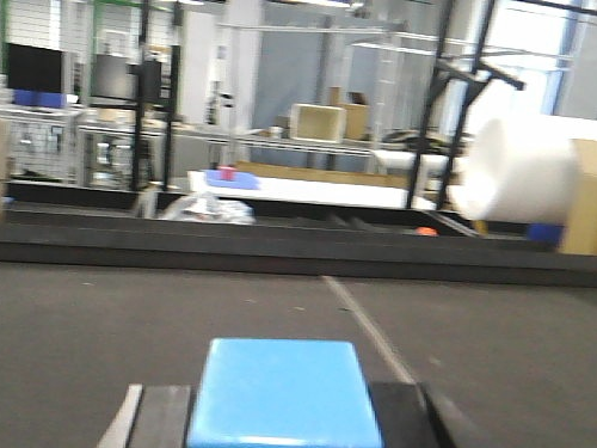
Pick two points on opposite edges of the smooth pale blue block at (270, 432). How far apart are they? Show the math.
True size ≈ 2.9 cm
Endpoints: (189, 432), (379, 433)
Size in pixels = √((379 − 189)² + (433 − 432)²) = 190 px
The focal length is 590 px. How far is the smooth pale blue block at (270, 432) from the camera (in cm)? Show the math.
Depth = focal length × true size ÷ size in pixels = 590 × 2.9 ÷ 190 = 9.0 cm
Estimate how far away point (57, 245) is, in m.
1.15
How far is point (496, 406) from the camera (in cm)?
79.5
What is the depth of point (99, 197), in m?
1.85
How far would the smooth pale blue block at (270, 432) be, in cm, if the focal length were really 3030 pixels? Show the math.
Depth = focal length × true size ÷ size in pixels = 3030 × 2.9 ÷ 190 = 46.2 cm
